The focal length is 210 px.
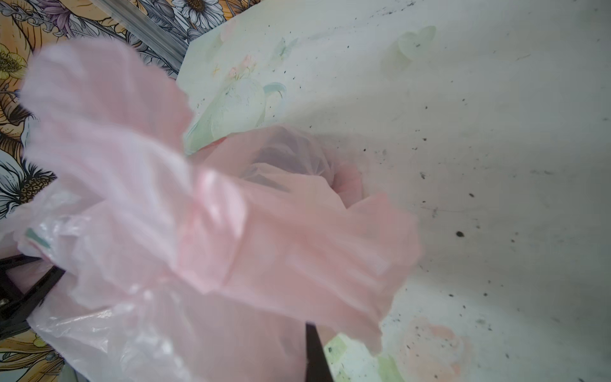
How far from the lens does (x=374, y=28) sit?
0.799ft

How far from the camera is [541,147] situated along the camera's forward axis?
142 mm

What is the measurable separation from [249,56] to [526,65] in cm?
37.4

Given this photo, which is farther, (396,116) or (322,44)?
(322,44)

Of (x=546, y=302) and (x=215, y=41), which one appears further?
(x=215, y=41)

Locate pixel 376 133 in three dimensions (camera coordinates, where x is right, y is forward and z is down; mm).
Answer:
(76, 209, -63)

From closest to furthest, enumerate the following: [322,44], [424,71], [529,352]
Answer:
1. [529,352]
2. [424,71]
3. [322,44]

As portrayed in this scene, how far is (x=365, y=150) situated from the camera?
0.695 feet

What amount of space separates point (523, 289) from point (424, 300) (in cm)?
5.5

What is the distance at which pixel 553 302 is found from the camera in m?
0.123

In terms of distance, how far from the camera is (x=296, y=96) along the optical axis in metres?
0.288

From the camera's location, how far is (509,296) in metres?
0.133

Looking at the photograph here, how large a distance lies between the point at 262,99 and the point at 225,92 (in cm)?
11.6

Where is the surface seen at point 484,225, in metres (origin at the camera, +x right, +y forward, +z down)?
(0.128, 0.148, 0.015)

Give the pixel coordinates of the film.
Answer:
[231, 231]

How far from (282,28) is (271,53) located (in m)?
0.043

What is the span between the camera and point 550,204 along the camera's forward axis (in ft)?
0.436

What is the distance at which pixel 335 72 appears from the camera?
0.259m
